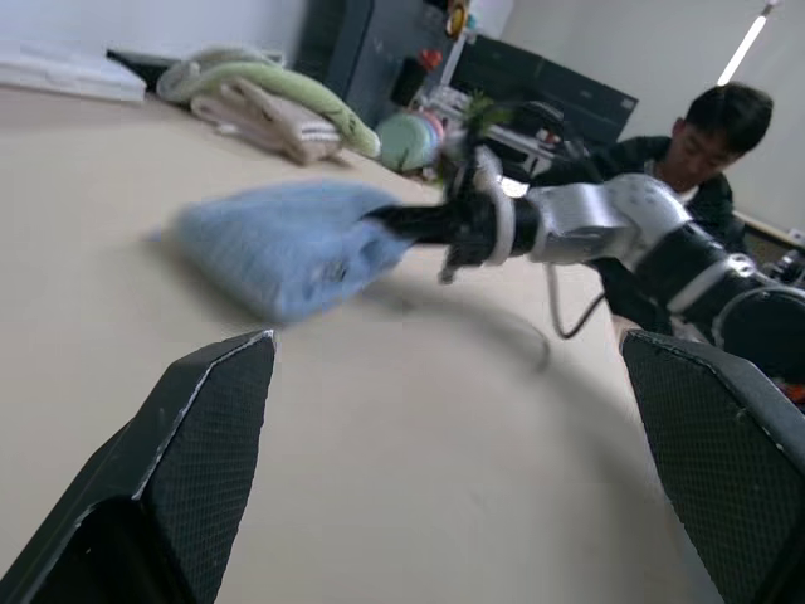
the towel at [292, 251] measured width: 12 centimetres
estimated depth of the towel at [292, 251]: 31 centimetres
